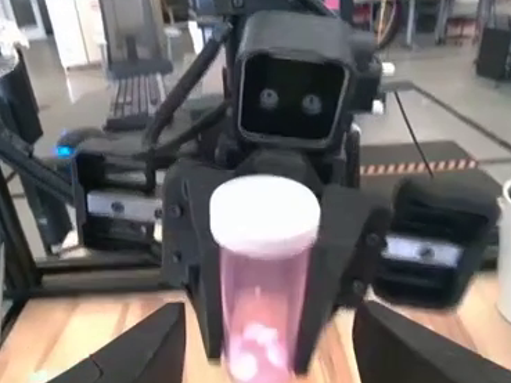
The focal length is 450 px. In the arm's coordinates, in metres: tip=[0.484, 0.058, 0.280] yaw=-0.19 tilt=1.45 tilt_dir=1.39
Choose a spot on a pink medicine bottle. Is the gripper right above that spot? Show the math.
Pink medicine bottle: at (262, 205)
Going straight down, the gripper lands at: (273, 320)
Offset right in the picture ~ 0.001 m
Offset up in the picture ~ 0.012 m
Picture right, in the arm's axes = (cos(yaw), sin(yaw)) = (cos(-0.19), sin(-0.19)) = (0.982, -0.189)
Picture up, in the arm's axes = (-sin(yaw), cos(yaw)) = (0.189, 0.982)
Move = offset right * picture right + offset up * picture up = 0.001 * (0.982, -0.189) + 0.012 * (0.189, 0.982) = (0.003, 0.012) m
Goal = tip + move = (0.484, 0.058) + (0.003, 0.012) = (0.487, 0.070) m
Distance to move = sqrt(0.003**2 + 0.012**2) = 0.012 m
Lined up (within 0.02 m)? 0.012 < 0.02, so yes
